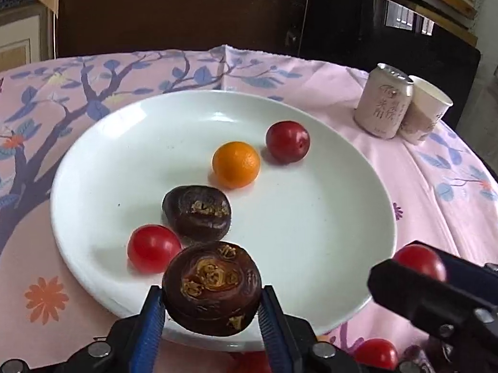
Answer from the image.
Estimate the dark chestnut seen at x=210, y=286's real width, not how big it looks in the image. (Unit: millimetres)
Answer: 39
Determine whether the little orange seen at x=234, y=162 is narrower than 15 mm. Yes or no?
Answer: no
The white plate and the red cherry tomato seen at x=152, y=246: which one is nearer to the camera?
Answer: red cherry tomato
